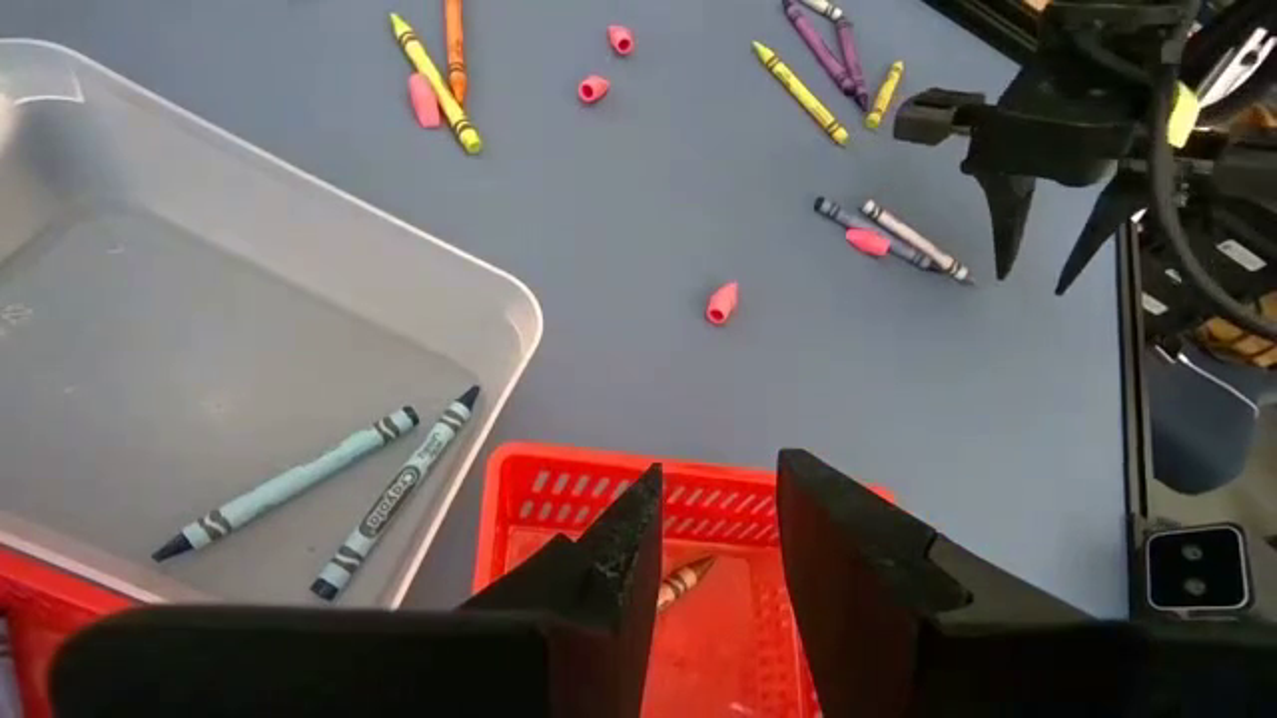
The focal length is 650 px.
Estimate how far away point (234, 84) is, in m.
0.287
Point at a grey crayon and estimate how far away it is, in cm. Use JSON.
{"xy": [362, 541], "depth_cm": 22.1}
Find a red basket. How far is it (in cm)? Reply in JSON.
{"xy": [50, 601], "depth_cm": 14.8}
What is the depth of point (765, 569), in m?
0.272
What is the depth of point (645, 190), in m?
0.345
